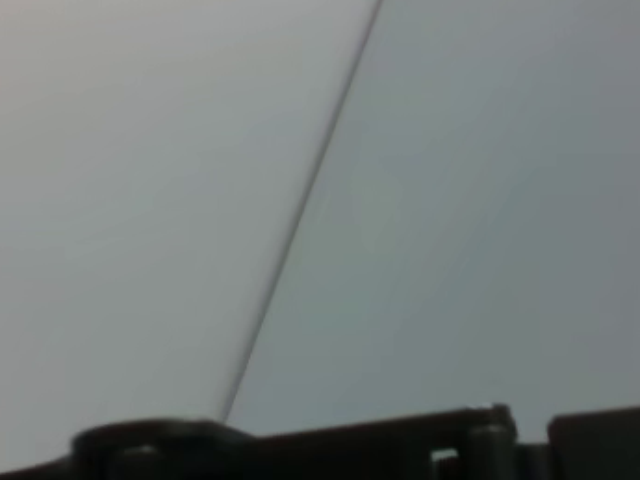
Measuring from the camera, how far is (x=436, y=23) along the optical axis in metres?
0.860

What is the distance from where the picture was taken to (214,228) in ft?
2.699

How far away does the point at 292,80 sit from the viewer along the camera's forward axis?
87.0 centimetres

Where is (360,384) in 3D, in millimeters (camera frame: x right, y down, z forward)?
(26, 94, 724)

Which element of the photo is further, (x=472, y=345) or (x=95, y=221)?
(x=95, y=221)

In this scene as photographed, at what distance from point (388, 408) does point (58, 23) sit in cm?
34.4

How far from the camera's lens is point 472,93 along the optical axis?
0.785 metres

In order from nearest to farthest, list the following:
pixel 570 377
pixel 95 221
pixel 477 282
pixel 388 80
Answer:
1. pixel 570 377
2. pixel 477 282
3. pixel 95 221
4. pixel 388 80

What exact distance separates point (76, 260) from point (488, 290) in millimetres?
282

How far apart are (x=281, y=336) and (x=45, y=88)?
0.238 m

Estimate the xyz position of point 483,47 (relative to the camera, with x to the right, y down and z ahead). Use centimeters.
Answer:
(11.5, -13.6, 80.1)

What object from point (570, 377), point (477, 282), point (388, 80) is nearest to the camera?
point (570, 377)

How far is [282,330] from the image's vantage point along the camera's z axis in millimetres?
816

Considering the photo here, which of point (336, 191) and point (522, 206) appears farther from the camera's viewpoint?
point (336, 191)

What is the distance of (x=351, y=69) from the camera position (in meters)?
0.903

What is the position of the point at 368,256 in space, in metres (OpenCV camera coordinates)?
(0.034, 0.012, 0.784)

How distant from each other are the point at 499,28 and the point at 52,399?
0.401 meters

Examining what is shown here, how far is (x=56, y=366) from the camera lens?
2.472ft

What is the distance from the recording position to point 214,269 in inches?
32.27

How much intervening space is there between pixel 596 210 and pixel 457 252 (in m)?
0.102

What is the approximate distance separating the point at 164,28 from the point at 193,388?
26.0 cm

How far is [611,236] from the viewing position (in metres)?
0.632
